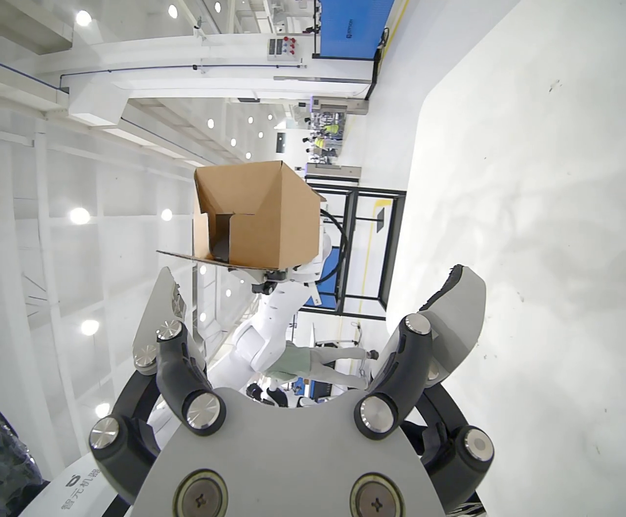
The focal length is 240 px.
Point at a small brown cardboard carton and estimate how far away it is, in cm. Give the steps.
Position in the image: (255, 214)
Opposite edges: (237, 265), (246, 164)
Apparent size = sqrt((246 - 237)^2 + (265 - 164)^2) = 101 px
Actual size: about 7.8 cm
Depth = focal length * actual size / apparent size = 240 * 7.8 / 101 = 18.5 cm
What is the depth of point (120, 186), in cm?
351.8
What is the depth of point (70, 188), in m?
2.894
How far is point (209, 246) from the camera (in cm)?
18.9
